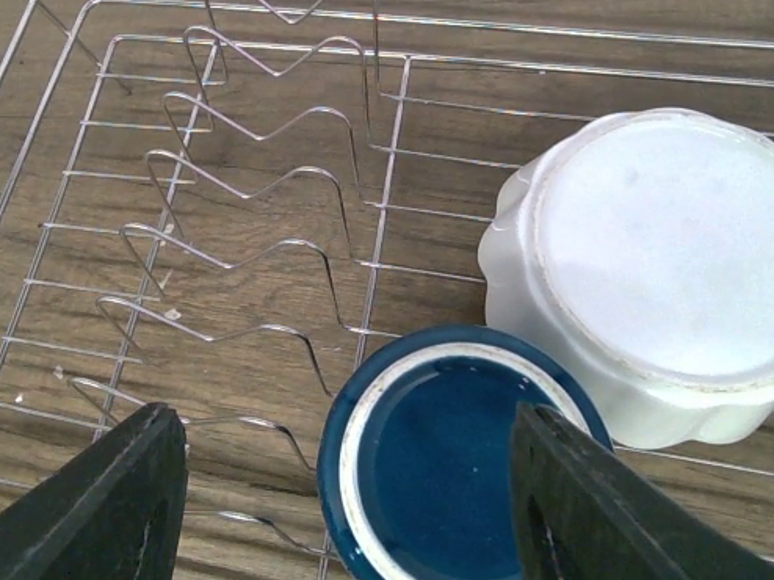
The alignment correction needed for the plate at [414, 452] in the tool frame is 0.8 in to the right and 2.3 in down.
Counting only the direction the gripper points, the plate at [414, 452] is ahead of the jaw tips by 2.2 in.
